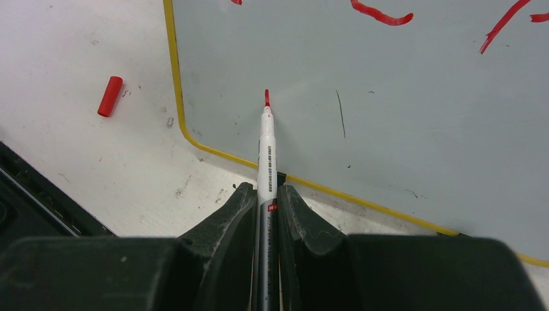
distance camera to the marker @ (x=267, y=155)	157mm
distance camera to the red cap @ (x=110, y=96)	281mm
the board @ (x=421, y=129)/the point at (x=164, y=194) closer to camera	the board @ (x=421, y=129)
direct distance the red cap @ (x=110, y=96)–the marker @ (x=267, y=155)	211mm
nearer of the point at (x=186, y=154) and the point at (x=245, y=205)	the point at (x=245, y=205)
